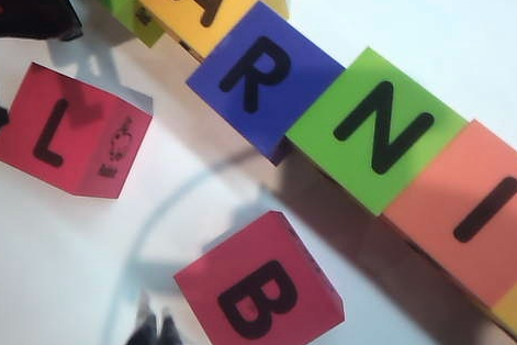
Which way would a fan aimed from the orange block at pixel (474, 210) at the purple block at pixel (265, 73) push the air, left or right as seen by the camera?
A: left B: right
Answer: A
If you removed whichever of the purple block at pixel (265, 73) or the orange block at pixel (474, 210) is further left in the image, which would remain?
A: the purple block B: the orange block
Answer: B
